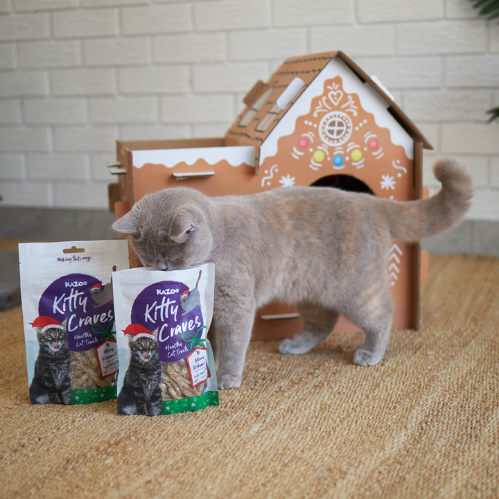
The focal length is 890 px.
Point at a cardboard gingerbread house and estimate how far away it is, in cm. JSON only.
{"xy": [298, 151], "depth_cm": 146.1}
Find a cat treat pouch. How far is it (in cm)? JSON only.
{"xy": [70, 319], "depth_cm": 122.5}
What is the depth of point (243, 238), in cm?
129.3
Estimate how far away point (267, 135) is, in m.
1.434
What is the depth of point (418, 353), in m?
1.424
